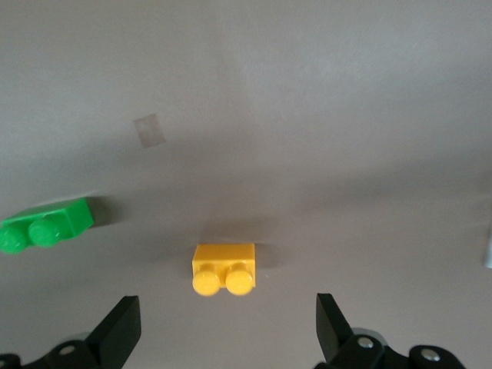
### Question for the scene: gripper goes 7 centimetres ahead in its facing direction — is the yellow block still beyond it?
Yes

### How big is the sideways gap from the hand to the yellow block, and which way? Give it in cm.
1.7 centimetres left

